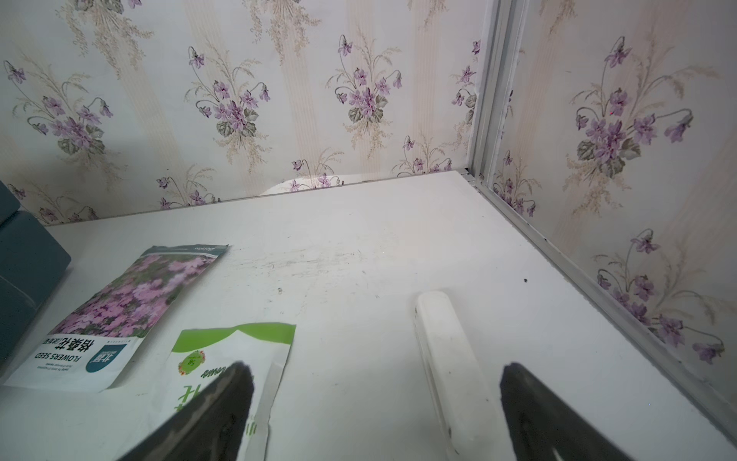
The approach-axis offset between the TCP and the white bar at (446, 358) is five centimetres.
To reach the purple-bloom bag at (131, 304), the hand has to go left.
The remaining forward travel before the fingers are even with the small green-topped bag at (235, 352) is nine centimetres.
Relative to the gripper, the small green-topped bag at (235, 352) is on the left.
